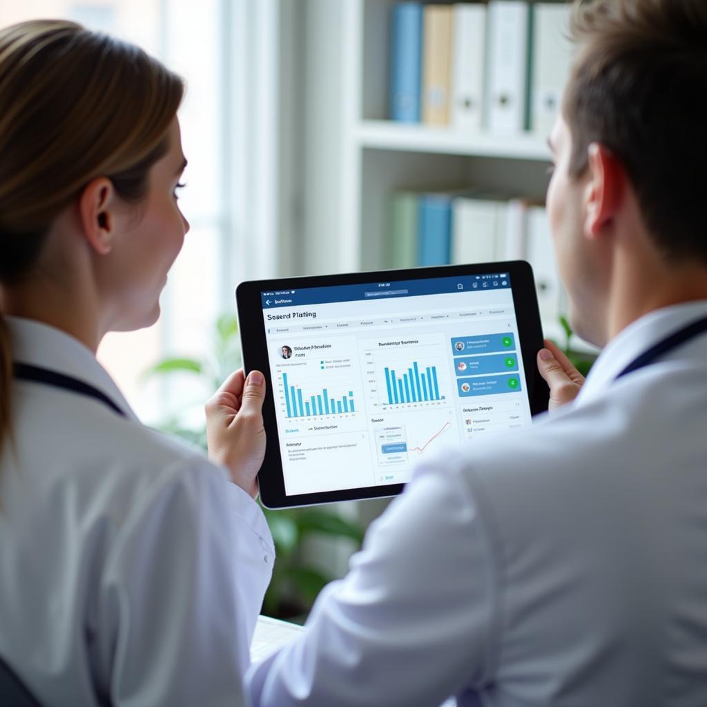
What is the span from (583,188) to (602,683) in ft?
1.50

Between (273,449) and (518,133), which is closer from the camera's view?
(273,449)

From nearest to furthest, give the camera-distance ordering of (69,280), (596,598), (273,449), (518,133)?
(596,598), (69,280), (273,449), (518,133)

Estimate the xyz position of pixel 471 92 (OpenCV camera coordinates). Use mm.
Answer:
(280, -619, 2400)

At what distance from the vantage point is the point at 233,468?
129cm

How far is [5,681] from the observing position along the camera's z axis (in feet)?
2.83

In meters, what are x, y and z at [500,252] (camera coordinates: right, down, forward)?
(0.36, -0.25, 2.48)

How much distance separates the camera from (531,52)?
2316 millimetres

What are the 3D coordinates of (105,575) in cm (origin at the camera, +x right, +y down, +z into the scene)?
(-21, 19, 86)

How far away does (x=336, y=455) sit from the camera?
52.7 inches

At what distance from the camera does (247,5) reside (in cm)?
278

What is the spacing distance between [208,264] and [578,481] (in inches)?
87.4

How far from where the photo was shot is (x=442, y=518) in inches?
32.6

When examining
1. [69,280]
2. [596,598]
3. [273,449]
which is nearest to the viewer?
[596,598]

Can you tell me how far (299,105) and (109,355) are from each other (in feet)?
2.91

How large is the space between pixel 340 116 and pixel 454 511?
6.97ft

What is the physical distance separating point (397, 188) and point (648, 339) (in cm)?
185

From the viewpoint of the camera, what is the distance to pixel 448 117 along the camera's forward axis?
246cm

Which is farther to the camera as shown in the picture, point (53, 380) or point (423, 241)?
point (423, 241)

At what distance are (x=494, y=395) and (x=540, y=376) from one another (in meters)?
0.07

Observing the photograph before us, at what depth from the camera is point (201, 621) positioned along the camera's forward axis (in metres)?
0.89

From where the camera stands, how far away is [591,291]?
40.0 inches

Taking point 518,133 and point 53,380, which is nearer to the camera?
point 53,380
